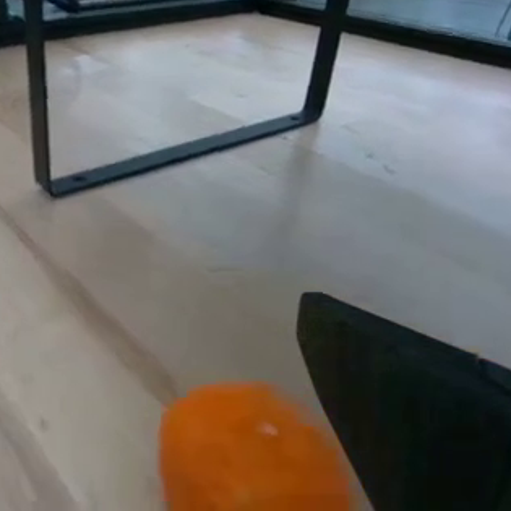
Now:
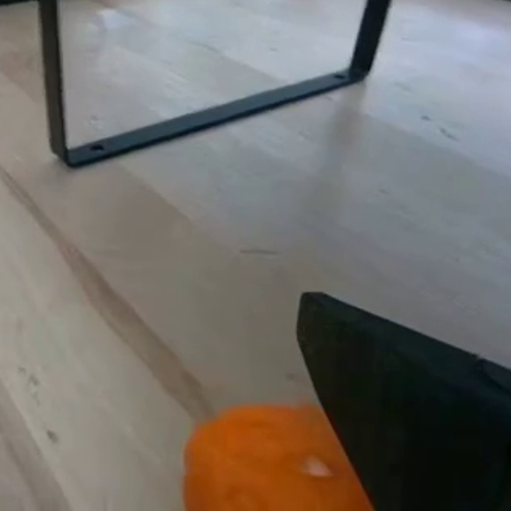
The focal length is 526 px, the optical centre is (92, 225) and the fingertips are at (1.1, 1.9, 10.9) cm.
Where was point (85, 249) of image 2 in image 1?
[69, 267]
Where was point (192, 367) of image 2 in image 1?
[170, 369]
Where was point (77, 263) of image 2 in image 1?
[62, 280]
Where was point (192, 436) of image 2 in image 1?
[165, 417]
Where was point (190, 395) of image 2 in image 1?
[166, 391]
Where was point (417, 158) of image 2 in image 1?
[362, 190]
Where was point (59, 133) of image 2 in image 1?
[43, 166]
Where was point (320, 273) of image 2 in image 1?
[279, 287]
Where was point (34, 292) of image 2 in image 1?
[25, 305]
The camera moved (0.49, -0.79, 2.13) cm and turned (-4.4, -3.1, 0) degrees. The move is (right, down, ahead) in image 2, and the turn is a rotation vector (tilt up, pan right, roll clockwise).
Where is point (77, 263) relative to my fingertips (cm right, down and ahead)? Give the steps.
Match in image 1: (62, 280)
Lens distortion: small
With the camera's turn undone = (62, 280) rotated by (4.4, 3.1, 0) degrees = (91, 239)
Shift in y = 239 − 263 = -24 px
Pixels from centre = 239 − 225 = 14 px
Depth = (focal length × move down − pixels from centre × move ahead) / shift = (526 × (-0.79) − 14 × 2.13) / (-24) = (-415.54 − 29.82) / (-24) = -445.36 / (-24) = 18.6 cm
Right of the camera = (x − centre x) × depth / focal length = (77 − 92) × 18.6 / 526 = -0.5 cm
Down from the camera = (y − centre y) × depth / focal length = (263 − 225) × 18.6 / 526 = 1.3 cm
From the fingertips = (right, down, depth) − fingertips = (-0.5, 1.3, 18.6) − (1.1, 1.9, 10.9) = (-1.6, -0.6, 7.7) cm
Would the fingertips close on that exact spot? no
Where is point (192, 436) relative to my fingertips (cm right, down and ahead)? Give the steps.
Match in image 1: (165, 417)
Lens distortion: small
With the camera's turn undone = (165, 417) rotated by (4.4, 3.1, 0) degrees = (192, 374)
Shift in y = 374 − 436 = -62 px
Pixels from centre = 374 − 225 = 149 px
Depth = (focal length × move down − pixels from centre × move ahead) / shift = (526 × (-0.79) − 149 × 2.13) / (-62) = (-415.54 − 317.37) / (-62) = -732.91 / (-62) = 11.8 cm
Right of the camera = (x − centre x) × depth / focal length = (192 − 92) × 11.8 / 526 = 2.2 cm
Down from the camera = (y − centre y) × depth / focal length = (436 − 225) × 11.8 / 526 = 4.7 cm
From the fingertips = (right, down, depth) − fingertips = (2.2, 4.7, 11.8) − (1.1, 1.9, 10.9) = (1.1, 2.8, 0.9) cm
Would the fingertips close on that exact spot? no
